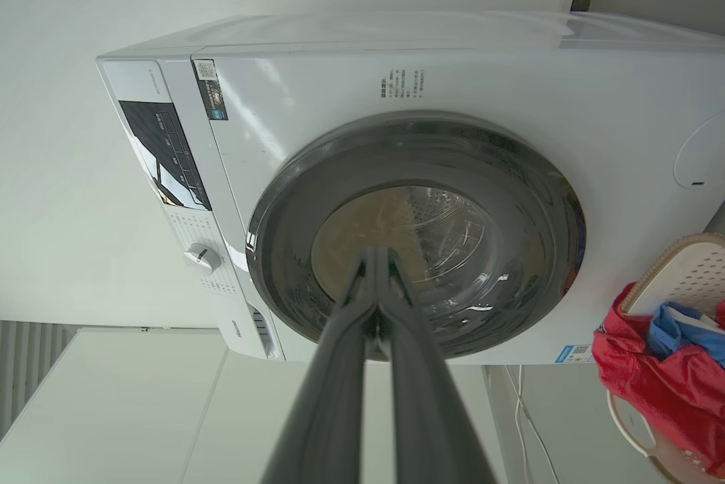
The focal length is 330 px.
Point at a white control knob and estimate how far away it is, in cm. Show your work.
Pixel: (201, 257)
Endpoints: (190, 247), (213, 270)
Size in the image = sqrt((213 - 190)^2 + (270 - 247)^2) = 33 px
True size ≈ 5.3 cm
Depth = focal length * true size / size in the image = 330 * 5.3 / 33 = 53.0 cm
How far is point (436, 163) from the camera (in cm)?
37.9
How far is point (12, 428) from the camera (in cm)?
132.0
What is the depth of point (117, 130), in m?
1.04
